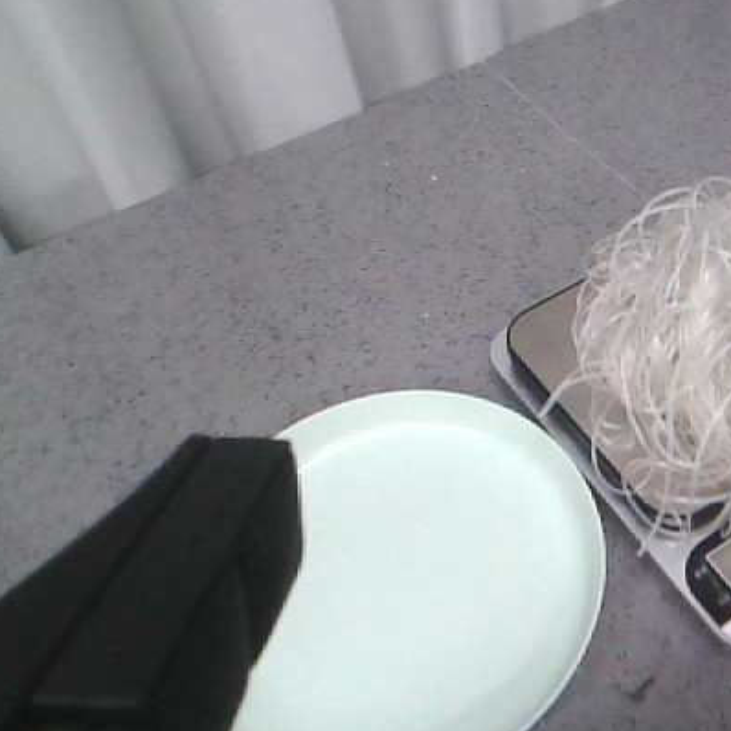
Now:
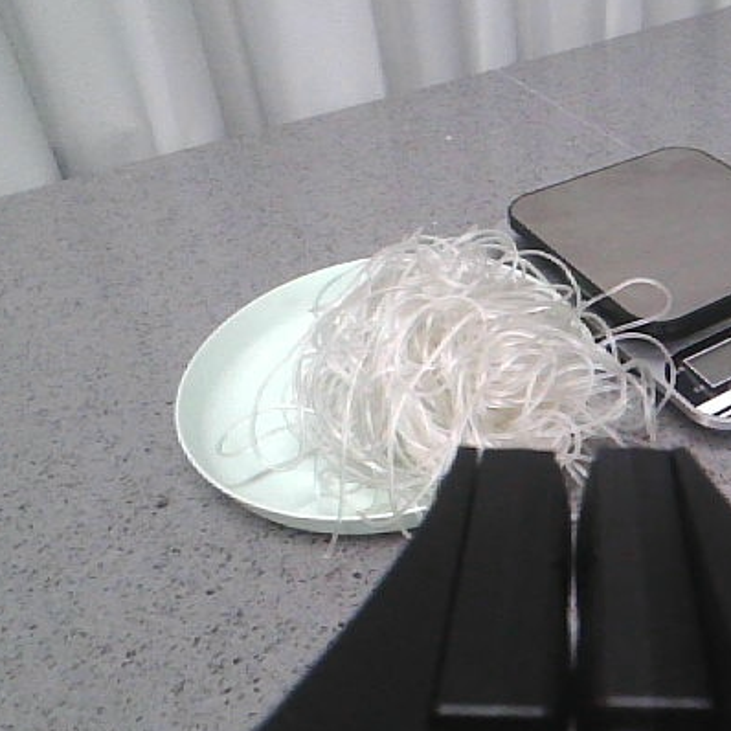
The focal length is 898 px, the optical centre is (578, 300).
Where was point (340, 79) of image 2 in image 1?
[307, 99]
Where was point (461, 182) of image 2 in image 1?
[451, 249]
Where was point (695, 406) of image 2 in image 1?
[721, 634]
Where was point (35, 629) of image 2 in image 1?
out of view
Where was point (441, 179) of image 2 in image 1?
[429, 243]
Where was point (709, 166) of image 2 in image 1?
hidden
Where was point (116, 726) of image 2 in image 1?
out of view
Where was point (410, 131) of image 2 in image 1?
[390, 166]
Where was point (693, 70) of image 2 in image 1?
[703, 59]
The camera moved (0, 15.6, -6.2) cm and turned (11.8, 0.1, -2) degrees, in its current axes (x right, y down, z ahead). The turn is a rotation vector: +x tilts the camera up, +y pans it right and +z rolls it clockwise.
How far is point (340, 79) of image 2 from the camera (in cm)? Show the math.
In image 1: (307, 99)
Lens distortion: small
Corrected for the turn = (307, 99) rotated by (-11.8, -0.1, 2) degrees = (316, 278)
Disparity in y = 278 - 79 = 199 px
Pixels from centre = 278 - 300 = -22 px
Depth = (focal length * move down - pixels from centre * move ahead) / disparity = (898 * 15.6 - (-22) * (-6.2)) / 199 = (14008.8 - 136.4) / 199 = 13872.4 / 199 = 69.7 cm
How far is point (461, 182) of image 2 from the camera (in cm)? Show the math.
In image 1: (451, 249)
Lens distortion: small
Corrected for the turn = (451, 249) rotated by (-11.8, -0.1, 2) degrees = (447, 430)
Disparity in y = 430 - 182 = 248 px
Pixels from centre = 430 - 300 = 130 px
Depth = (focal length * move down - pixels from centre * move ahead) / disparity = (898 * 15.6 - 130 * (-6.2)) / 248 = (14008.8 - (-806)) / 248 = 14814.8 / 248 = 59.7 cm
